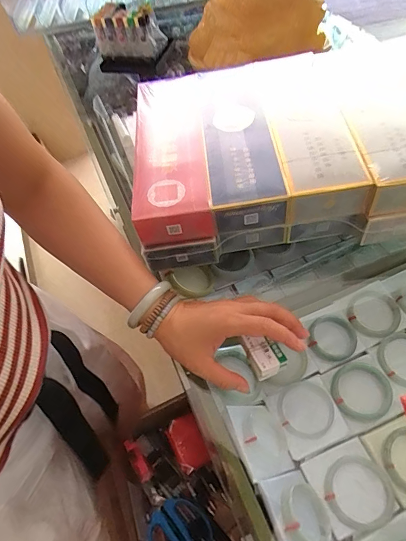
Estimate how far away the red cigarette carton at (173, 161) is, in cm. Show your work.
Edge pixels: (157, 80), (175, 244)
Physical span: about 22.8 cm
Span in pixels = sqrt((175 - 157)^2 + (244 - 80)^2) = 165 px
Focal length: about 370 px
Distance = focal length * physical span / span in pixels = 370 * 22.8 / 165 = 51.1 cm
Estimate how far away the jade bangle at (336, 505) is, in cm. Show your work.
Edge pixels: (359, 456), (359, 533)
Physical span: about 8.2 cm
Span in pixels = 533 - 456 = 77 px
Distance = focal length * physical span / span in pixels = 370 * 8.2 / 77 = 39.4 cm
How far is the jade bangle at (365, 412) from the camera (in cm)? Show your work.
Edge pixels: (329, 391), (392, 391)
Physical span: about 7.7 cm
Span in pixels = 392 - 329 = 63 px
Distance = focal length * physical span / span in pixels = 370 * 7.7 / 63 = 45.2 cm
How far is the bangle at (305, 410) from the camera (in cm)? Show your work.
Edge pixels: (305, 380), (305, 439)
Physical span: about 7.1 cm
Span in pixels = 439 - 380 = 59 px
Distance = focal length * physical span / span in pixels = 370 * 7.1 / 59 = 44.5 cm
